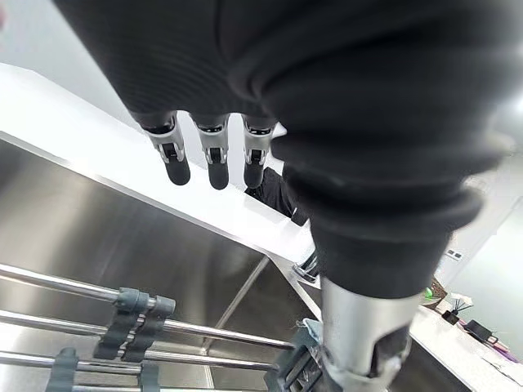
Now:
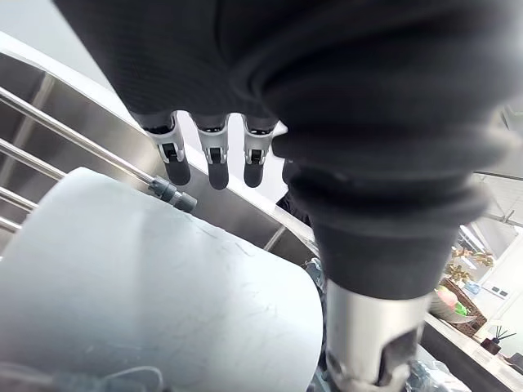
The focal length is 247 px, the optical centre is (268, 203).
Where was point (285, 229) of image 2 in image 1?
[268, 260]
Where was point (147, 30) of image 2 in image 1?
on the gripper
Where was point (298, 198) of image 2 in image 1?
on the gripper
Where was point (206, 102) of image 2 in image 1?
on the gripper
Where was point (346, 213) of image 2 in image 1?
on the gripper
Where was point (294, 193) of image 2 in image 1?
on the gripper
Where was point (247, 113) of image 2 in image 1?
on the gripper
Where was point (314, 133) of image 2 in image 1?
on the gripper
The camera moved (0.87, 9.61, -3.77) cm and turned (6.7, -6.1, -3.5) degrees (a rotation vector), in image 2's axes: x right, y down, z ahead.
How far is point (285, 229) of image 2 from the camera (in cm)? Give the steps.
Same point in image 1: (268, 260)
Lens distortion: small
Without the rotation = (268, 260) rotated by (-6.7, 6.1, 3.5) degrees = (290, 293)
Shift in y = 293 - 229 = 64 px
Pixels from centre = 293 - 203 = 90 px
Depth = (focal length * move down - pixels from centre * move ahead) / shift = (247 * 9.61 - 90 * (-3.77)) / 64 = (2373.67 - (-339.3)) / 64 = 2712.97 / 64 = 42.4 cm
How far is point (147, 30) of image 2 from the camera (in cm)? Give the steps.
Same point in image 1: it moves with the camera, so can't triangulate
Depth by eye ~ 5.9 cm
